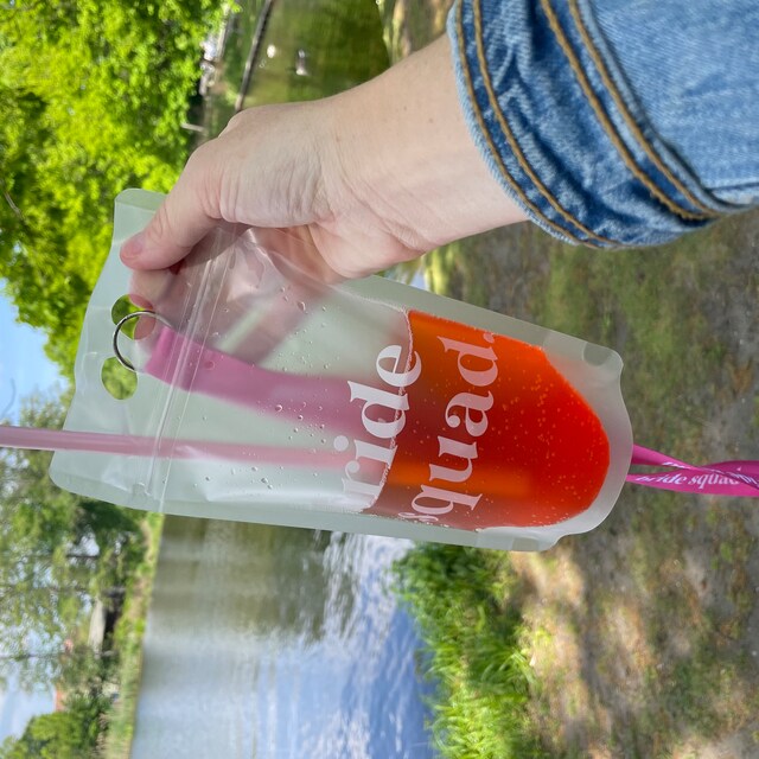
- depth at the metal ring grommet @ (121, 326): 47.4 centimeters
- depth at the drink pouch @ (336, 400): 47.1 centimeters
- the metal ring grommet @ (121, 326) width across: 2.3 centimeters
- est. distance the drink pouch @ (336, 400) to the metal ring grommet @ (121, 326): 9.3 centimeters
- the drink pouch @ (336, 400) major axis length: 23.0 centimeters
